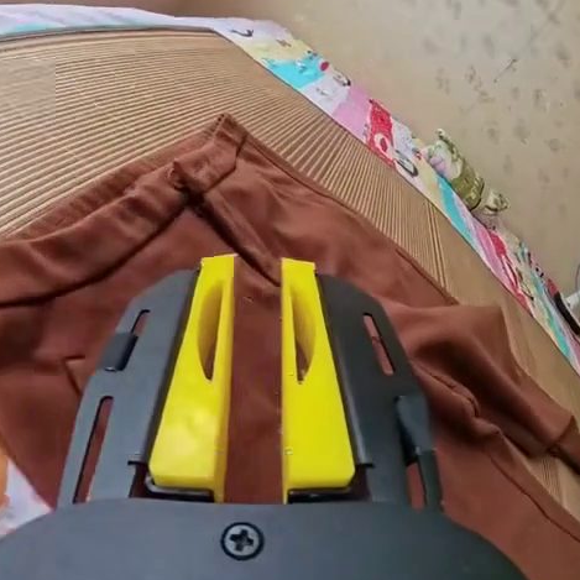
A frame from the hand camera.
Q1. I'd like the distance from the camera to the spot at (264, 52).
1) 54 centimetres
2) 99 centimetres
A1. 2

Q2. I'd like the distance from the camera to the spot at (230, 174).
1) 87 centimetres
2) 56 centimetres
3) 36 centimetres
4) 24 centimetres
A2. 3

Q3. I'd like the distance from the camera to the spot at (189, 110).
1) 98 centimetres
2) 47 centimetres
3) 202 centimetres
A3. 2

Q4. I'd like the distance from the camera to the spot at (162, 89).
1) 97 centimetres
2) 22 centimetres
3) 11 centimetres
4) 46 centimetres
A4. 4

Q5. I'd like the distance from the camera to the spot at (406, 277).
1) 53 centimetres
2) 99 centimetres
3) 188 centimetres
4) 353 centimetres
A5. 1

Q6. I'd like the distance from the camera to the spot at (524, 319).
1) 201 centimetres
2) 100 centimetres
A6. 2

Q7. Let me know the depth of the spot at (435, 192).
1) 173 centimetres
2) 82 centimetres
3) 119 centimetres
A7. 3

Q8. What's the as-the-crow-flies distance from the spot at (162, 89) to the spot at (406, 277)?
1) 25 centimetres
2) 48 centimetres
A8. 2

